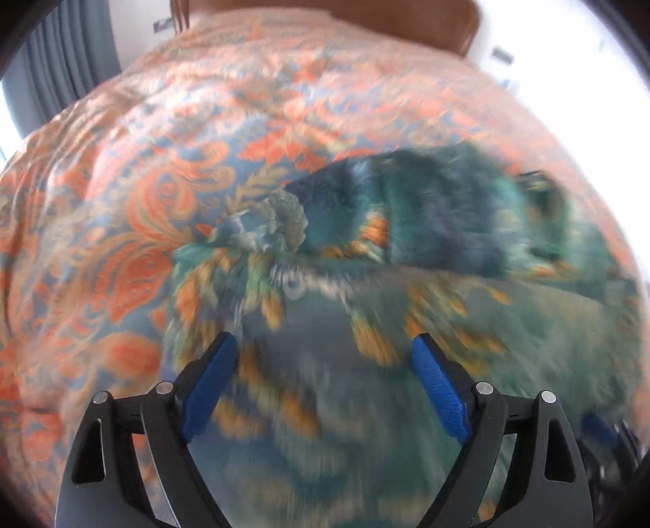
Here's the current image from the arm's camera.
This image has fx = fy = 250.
1. So how far away from us is the point at (x=372, y=188) in this picture in m?
0.152
2. am i right that the point at (x=406, y=289) is further from camera than the orange-and-blue patterned quilt at pixel (x=170, y=171)
Answer yes or no.
no
3. What's the z-distance of the point at (x=398, y=83) from the camera in m?
0.389
